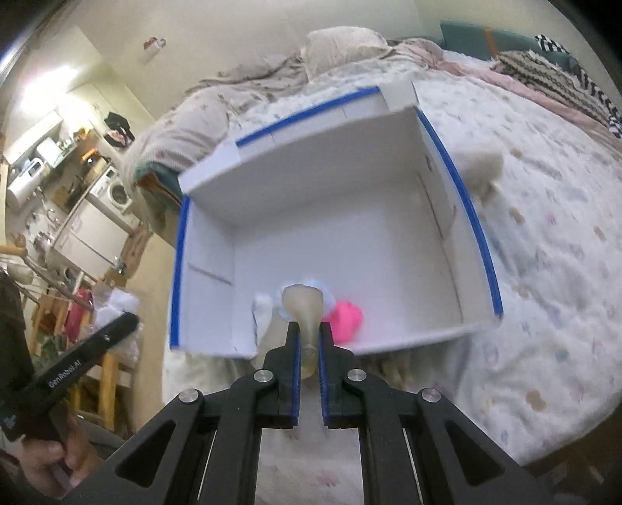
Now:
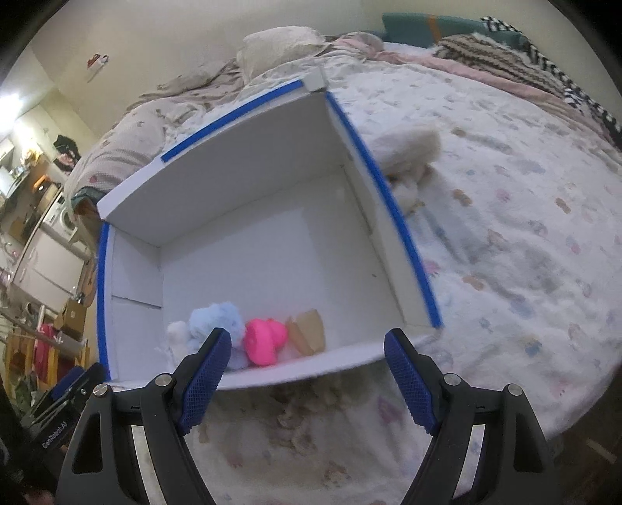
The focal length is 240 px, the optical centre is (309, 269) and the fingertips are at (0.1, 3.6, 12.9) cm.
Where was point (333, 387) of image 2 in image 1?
[401, 367]
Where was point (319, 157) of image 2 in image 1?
[401, 164]
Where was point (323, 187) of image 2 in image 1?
[399, 191]
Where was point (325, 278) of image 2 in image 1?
[399, 272]
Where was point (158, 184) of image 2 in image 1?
[243, 168]
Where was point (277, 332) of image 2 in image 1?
[355, 315]
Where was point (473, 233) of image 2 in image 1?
[524, 248]
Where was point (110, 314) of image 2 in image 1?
[186, 284]
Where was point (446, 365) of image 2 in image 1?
[492, 358]
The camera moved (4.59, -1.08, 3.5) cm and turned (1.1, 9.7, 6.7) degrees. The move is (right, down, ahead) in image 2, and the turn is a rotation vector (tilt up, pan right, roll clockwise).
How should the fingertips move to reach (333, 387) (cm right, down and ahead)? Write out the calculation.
Same point in image 1: (401, 367)
Lens distortion: too large to triangulate
Estimated depth ≈ 21.6 cm
Right of the camera ≈ 2.4 cm
Down from the camera ≈ 11.8 cm
From the fingertips = (right, down, depth) - fingertips = (2.4, 11.8, 21.6) - (0.1, 3.6, 12.9) = (2.3, 8.2, 8.7) cm
Between the fingers? no
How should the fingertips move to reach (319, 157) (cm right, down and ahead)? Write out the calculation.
Same point in image 1: (401, 164)
Lens distortion: too large to triangulate
Estimated depth ≈ 27.3 cm
Right of the camera ≈ 1.3 cm
Down from the camera ≈ -13.8 cm
From the fingertips = (right, down, depth) - fingertips = (1.3, -13.8, 27.3) - (0.1, 3.6, 12.9) = (1.2, -17.4, 14.4) cm
Between the fingers? no
